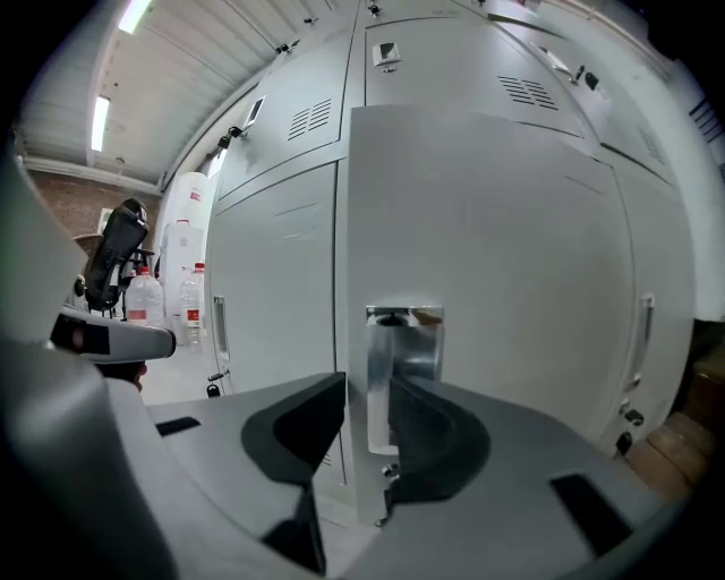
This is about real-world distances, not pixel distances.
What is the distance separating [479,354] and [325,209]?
189 millimetres

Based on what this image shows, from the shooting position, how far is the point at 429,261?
4.99 inches

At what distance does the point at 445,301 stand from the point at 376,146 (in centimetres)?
16.0

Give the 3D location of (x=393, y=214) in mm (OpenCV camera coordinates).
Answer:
(23, -64, 134)

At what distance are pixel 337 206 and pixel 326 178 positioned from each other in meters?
0.039

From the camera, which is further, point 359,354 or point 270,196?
point 270,196

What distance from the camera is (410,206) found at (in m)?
0.129

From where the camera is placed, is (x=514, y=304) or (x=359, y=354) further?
(x=359, y=354)

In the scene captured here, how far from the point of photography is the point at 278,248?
0.180 meters

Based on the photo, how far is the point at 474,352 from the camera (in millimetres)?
117

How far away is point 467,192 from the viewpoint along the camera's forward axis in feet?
0.372

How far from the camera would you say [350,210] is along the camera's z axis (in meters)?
0.148

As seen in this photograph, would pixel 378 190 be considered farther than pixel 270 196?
No

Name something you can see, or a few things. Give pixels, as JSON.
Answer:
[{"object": "recessed metal handle", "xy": [401, 339]}]

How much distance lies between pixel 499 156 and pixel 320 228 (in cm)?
18.0

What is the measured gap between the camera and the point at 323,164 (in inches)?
6.27

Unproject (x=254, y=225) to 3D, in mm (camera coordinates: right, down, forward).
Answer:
(-148, -87, 195)

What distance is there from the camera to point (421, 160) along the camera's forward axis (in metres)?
0.126
